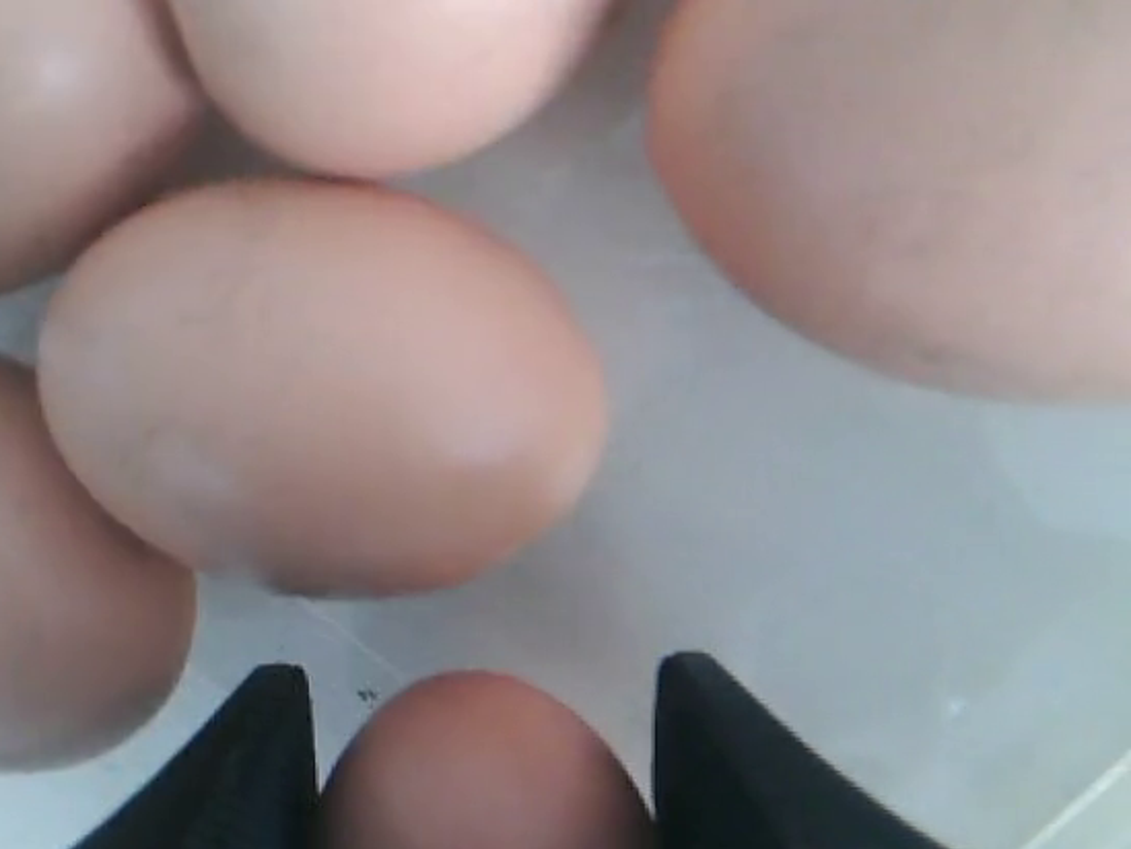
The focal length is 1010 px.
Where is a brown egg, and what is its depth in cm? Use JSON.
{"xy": [322, 390], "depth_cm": 9.0}
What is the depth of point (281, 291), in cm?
9.2
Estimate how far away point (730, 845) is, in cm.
8.3
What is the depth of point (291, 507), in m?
0.091
